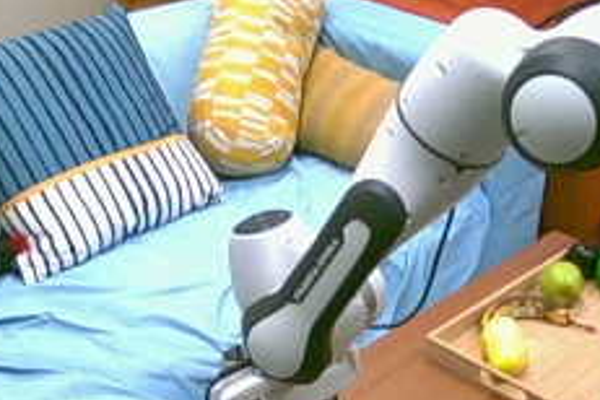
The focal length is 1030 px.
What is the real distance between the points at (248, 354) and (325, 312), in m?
0.21
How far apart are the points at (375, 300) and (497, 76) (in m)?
0.31
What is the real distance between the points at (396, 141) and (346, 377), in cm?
41.0
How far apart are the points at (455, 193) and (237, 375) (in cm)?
36.6
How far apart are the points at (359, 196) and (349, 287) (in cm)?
8.9
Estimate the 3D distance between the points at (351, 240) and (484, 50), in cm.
20.8
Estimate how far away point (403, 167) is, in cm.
92.7
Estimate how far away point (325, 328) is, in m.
1.00
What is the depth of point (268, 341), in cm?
102.5
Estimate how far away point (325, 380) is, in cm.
124.8
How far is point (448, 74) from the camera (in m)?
0.88
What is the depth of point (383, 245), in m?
0.94
